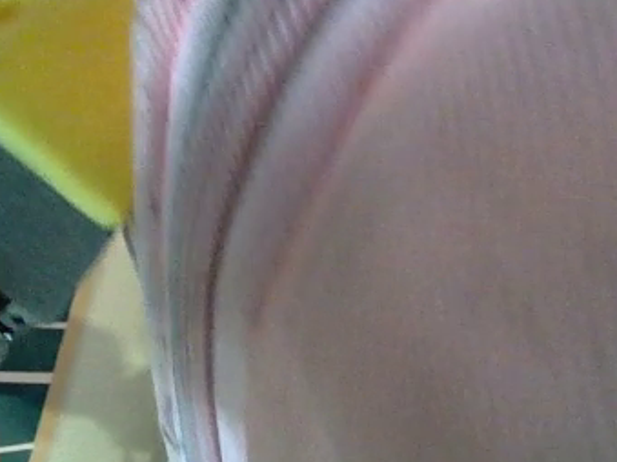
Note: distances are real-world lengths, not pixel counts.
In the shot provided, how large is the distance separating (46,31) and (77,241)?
0.033 m

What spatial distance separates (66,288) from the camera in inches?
4.76

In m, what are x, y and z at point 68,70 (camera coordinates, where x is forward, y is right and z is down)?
(0.096, -0.033, -0.022)

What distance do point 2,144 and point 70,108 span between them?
0.42 inches

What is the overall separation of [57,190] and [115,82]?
0.71 inches

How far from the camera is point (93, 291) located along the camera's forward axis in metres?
0.724

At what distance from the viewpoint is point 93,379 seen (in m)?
0.742

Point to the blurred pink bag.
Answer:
(497,184)

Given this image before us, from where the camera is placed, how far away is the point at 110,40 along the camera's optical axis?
9.8cm

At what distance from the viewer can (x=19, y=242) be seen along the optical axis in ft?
0.371

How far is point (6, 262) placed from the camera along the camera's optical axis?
11.7 centimetres

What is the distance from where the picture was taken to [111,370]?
0.748m

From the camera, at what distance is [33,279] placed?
0.120 meters

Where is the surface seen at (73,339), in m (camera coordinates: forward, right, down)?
(0.724, -0.238, 0.109)
